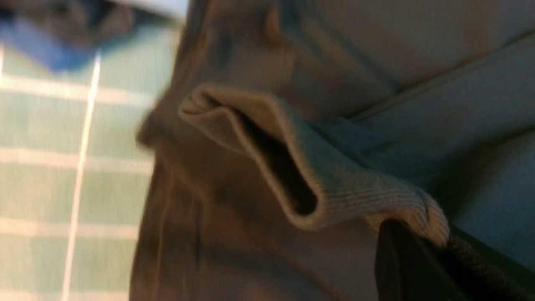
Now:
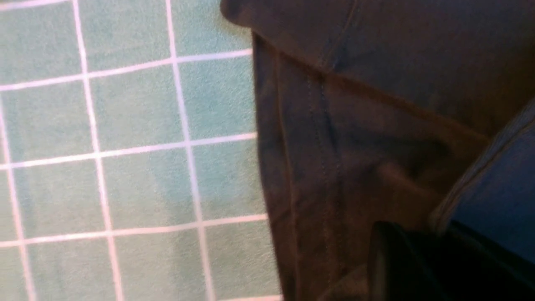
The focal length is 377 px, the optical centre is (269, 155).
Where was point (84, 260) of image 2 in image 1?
out of view
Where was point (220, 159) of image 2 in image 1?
[96, 245]
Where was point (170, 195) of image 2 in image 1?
[40, 268]
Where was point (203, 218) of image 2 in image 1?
[67, 292]
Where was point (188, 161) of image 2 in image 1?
[65, 241]
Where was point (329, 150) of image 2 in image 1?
[190, 253]
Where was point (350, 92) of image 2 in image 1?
[216, 211]
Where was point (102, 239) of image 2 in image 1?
out of view
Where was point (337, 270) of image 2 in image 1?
out of view
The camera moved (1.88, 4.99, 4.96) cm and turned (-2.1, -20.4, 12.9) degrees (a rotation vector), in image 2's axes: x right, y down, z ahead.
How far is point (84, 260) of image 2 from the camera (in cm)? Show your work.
Same point in image 1: out of view, so can't triangulate
Depth by eye ~ 18.9 cm
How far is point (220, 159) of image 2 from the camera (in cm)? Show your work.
Same point in image 1: (96, 245)
Lens distortion: small
Without the rotation = (96, 245) rotated by (2.1, 20.4, -12.9) degrees = (261, 243)
Parallax in y = 243 - 159 = 84 px
Pixels from centre = 243 - 155 = 88 px
Depth = (focal length * move down - pixels from centre * move ahead) / parallax = (377 * 4.99 - 88 * 4.96) / 84 = (1881.23 - 436.48) / 84 = 1444.75 / 84 = 17.2 cm
